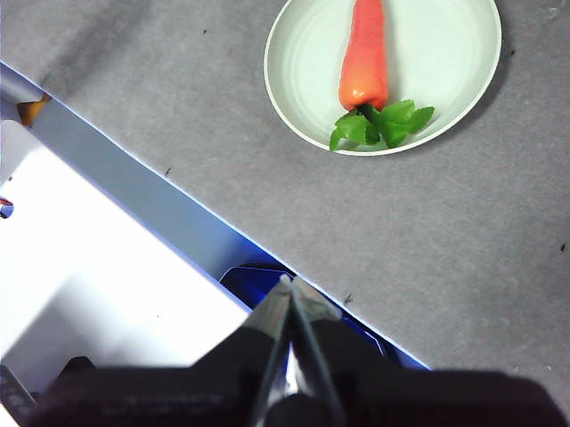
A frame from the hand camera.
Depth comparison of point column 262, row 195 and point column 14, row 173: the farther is point column 14, row 173.
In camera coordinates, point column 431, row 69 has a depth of 13.7 inches.
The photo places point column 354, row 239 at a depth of 13.3 inches.
